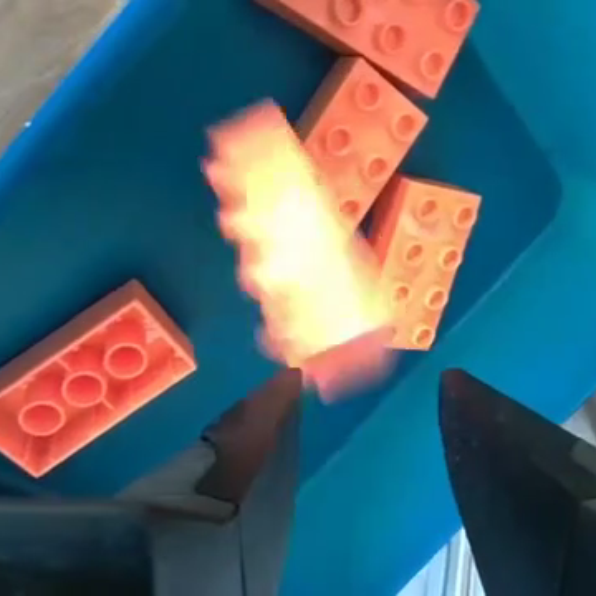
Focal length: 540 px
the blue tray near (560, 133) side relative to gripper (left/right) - Right.
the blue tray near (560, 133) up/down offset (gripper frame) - Up: 4.6 cm.
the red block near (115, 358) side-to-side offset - Left: 7.9 cm.
